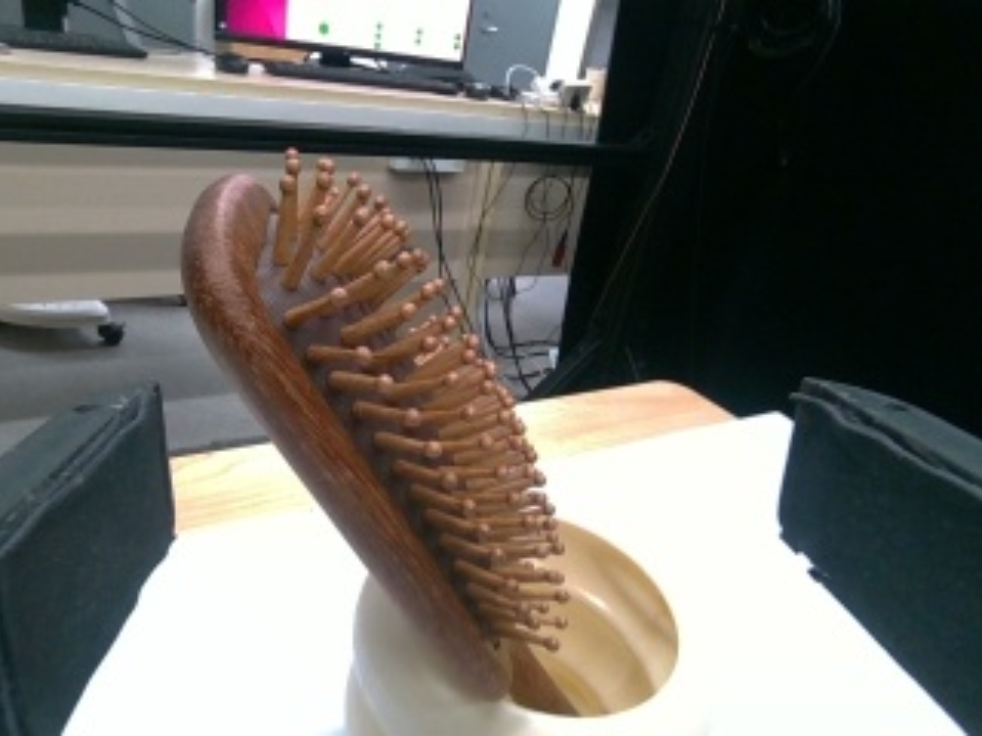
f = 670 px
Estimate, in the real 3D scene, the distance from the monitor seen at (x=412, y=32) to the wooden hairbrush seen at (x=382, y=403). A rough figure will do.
170 cm.
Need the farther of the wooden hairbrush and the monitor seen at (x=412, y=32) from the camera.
The monitor.
